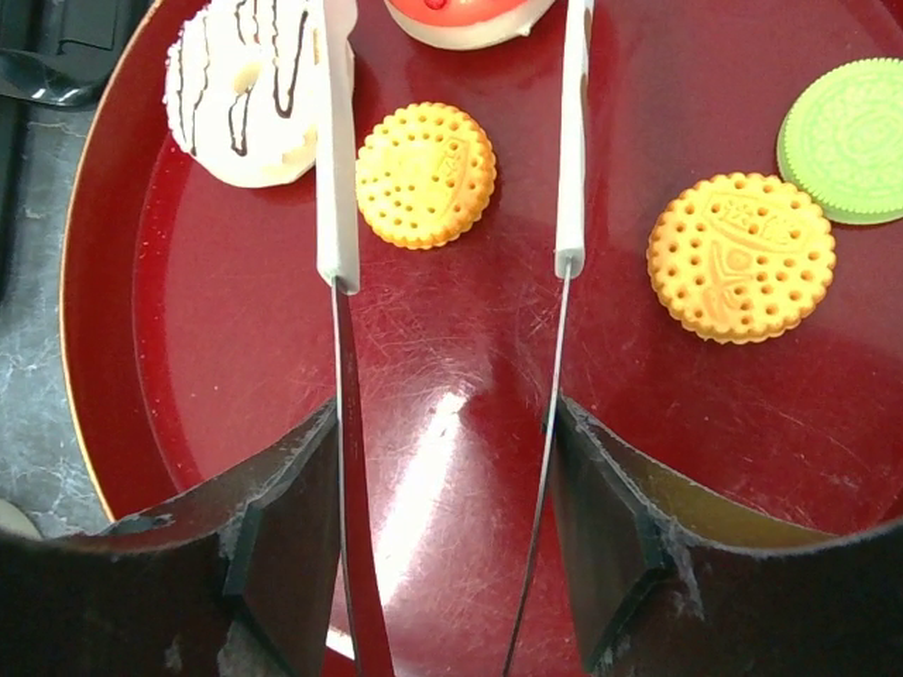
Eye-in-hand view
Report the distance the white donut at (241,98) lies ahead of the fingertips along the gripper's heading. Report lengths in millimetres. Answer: 109 millimetres.
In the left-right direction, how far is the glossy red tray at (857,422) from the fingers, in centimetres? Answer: 11.1 centimetres right.
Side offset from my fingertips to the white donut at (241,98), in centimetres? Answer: 7.0 centimetres left.
